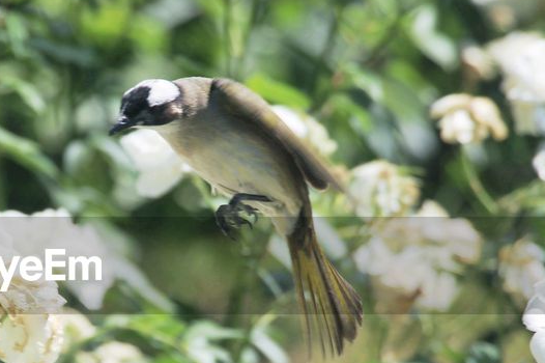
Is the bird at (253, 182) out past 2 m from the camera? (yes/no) No
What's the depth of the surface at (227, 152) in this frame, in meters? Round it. 1.19
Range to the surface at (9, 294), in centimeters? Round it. 95
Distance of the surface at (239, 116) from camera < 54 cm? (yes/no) No
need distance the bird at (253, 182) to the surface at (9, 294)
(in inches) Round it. 10
